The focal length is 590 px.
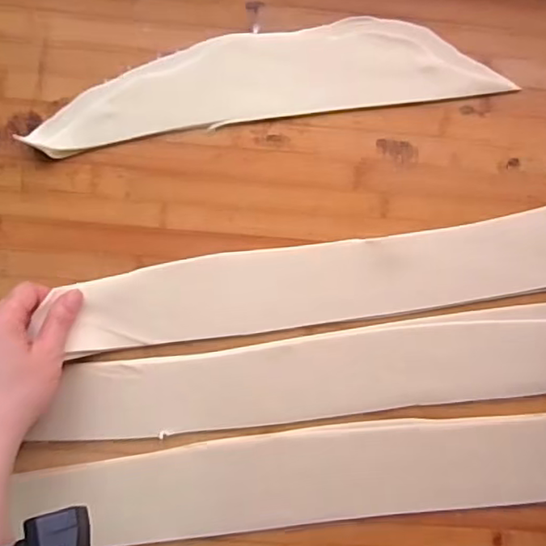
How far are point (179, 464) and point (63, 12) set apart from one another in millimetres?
349

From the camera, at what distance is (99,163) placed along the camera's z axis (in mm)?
461

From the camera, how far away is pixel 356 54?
0.449 m

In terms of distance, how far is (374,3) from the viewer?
0.460m

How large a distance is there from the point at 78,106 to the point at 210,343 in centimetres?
19.9

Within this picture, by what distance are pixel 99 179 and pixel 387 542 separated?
36.3 centimetres

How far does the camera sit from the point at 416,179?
455mm

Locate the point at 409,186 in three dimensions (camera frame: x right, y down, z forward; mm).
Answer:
(107, -68, 456)

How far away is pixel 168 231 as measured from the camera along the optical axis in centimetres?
46.0

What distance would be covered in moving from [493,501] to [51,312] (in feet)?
1.221

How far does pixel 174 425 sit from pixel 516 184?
1.071ft

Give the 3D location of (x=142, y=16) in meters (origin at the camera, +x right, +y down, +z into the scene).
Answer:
(-0.095, -0.191, 0.458)

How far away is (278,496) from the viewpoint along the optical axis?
1.554 feet

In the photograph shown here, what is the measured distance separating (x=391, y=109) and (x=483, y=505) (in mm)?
327

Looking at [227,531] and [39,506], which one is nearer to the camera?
[39,506]

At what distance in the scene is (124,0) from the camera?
46.0 cm

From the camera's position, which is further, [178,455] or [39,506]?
[178,455]

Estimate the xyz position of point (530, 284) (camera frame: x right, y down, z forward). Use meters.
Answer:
(0.205, 0.009, 0.455)

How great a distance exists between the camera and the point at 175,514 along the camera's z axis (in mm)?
458

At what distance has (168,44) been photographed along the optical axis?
1.503 ft
